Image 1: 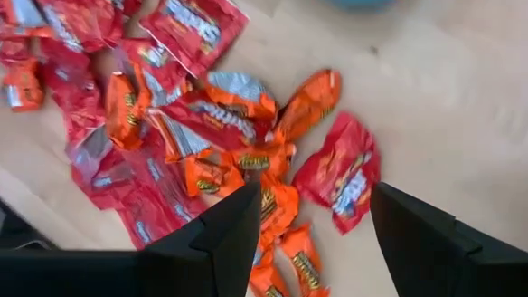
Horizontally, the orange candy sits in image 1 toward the left.
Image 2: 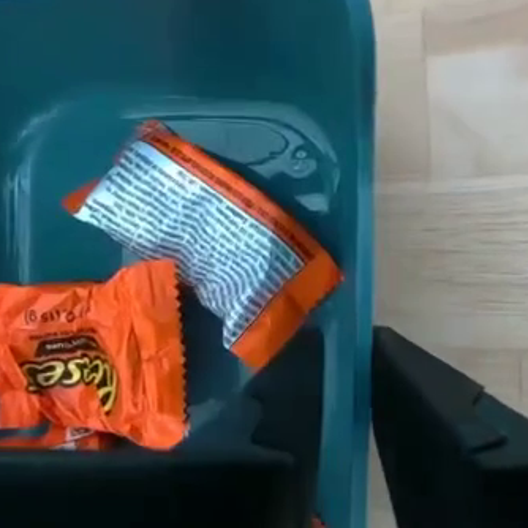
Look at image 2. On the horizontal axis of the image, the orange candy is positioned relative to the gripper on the left.
